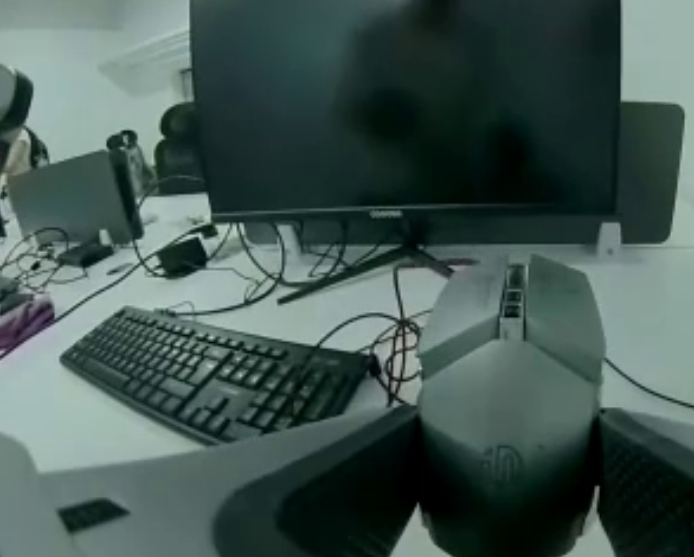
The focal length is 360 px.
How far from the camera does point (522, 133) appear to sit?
0.374m

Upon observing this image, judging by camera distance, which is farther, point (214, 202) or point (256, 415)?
point (214, 202)

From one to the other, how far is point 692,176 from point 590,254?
0.545m

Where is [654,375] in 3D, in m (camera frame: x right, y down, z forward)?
(0.282, 0.105, 0.252)

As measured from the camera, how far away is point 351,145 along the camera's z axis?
1.556 feet

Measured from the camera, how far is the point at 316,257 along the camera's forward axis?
0.695 m

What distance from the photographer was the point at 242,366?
39.7 cm

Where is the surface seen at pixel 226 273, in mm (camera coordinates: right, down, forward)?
(-223, -7, 710)

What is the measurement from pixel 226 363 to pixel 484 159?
1.238 feet

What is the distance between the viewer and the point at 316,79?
0.457 meters

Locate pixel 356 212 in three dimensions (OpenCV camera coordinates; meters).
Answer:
(0.011, -0.091, 0.512)

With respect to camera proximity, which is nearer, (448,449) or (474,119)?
(448,449)

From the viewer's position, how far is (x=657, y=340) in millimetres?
288

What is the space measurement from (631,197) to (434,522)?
55.9 cm

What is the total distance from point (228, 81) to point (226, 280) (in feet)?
1.076

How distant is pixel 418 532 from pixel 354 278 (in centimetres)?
40.2

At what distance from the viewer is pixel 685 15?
0.524m

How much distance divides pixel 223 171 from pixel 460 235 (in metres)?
0.393

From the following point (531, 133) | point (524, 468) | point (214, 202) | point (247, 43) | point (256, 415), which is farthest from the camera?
point (214, 202)

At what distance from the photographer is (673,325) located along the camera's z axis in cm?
29.6

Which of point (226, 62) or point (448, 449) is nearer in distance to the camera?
point (448, 449)

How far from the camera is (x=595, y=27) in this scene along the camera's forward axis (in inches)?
11.17

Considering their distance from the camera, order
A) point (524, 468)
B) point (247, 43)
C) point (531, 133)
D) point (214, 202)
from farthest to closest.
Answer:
point (214, 202) > point (247, 43) > point (531, 133) > point (524, 468)
